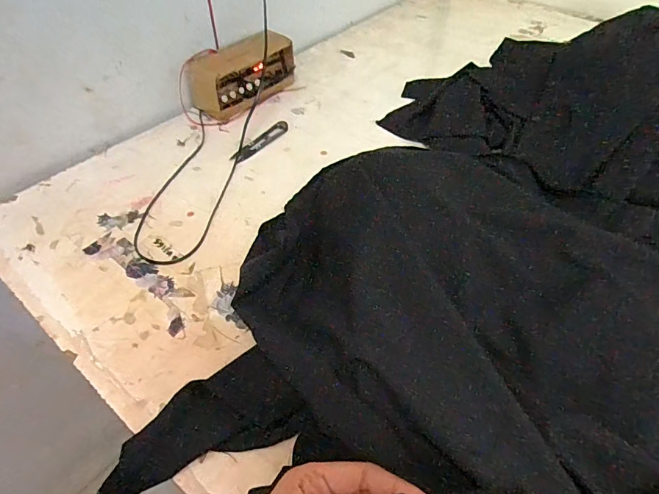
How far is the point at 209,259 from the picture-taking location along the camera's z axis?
497 millimetres

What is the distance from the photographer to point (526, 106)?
0.624 metres

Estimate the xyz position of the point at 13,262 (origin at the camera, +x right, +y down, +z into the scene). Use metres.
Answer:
(-0.372, 0.019, 0.495)

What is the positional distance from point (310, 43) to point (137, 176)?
487mm

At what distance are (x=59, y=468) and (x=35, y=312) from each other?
2.257 feet

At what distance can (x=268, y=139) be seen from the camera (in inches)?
25.74

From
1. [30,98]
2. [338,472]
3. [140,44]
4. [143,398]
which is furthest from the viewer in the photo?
[140,44]

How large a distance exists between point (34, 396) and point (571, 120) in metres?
1.044

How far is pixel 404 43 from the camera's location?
0.876m

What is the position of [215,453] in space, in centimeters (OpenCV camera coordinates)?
(-9.8, 17.7, 36.2)

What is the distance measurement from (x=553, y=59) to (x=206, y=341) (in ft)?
2.117

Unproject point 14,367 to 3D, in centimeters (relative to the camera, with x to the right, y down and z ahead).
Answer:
(-55.7, 21.4, 74.4)

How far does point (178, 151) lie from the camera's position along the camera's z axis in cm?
63.0

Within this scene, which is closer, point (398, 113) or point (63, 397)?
point (398, 113)

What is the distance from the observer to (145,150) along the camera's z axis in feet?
2.059

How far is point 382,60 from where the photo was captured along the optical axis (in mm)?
827

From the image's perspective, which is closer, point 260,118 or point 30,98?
point 30,98

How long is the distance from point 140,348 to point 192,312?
61 millimetres

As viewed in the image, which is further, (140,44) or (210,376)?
(140,44)

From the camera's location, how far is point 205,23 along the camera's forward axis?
670mm

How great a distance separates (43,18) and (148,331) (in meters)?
0.412

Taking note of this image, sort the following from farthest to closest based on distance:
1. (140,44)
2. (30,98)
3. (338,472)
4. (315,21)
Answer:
(315,21) → (140,44) → (30,98) → (338,472)

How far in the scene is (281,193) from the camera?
57.8 centimetres
